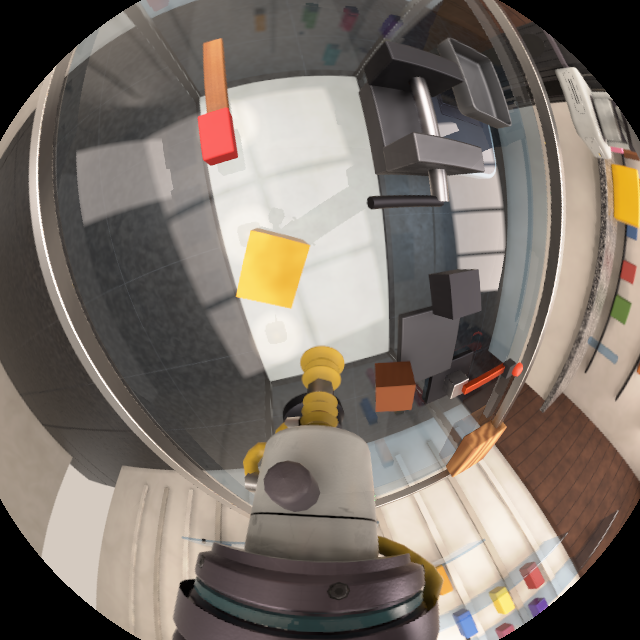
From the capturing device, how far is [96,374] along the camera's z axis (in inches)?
6.71

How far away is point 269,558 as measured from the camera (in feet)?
0.08

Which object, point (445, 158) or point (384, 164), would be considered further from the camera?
point (384, 164)

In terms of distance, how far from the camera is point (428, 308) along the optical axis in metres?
0.26

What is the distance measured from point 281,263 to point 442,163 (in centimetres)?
14.4

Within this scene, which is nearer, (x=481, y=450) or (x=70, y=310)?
(x=70, y=310)

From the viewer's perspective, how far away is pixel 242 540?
3.604ft

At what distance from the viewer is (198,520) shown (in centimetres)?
121.9

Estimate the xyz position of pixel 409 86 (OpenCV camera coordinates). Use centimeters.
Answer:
(8.1, -21.2, 10.7)

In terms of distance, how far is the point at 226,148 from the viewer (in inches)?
4.79

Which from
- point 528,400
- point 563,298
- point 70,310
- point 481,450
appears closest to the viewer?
point 70,310

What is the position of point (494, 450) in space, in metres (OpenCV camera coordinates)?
(1.680, 1.257, 1.389)

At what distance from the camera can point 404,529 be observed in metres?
1.07

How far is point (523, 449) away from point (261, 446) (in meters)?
2.55

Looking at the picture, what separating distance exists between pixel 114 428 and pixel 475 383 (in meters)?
2.69

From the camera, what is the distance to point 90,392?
1.11 meters

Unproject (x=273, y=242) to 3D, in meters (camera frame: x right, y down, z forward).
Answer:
(-0.033, -0.056, 0.150)

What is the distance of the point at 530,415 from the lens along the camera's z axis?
1450 millimetres

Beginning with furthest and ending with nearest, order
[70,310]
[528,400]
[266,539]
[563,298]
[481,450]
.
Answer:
[528,400] > [563,298] > [481,450] > [70,310] > [266,539]

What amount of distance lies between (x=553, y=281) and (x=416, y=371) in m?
0.37

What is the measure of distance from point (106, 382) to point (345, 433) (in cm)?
31.0

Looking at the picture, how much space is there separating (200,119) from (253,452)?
223 millimetres

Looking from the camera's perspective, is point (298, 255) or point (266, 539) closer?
point (266, 539)
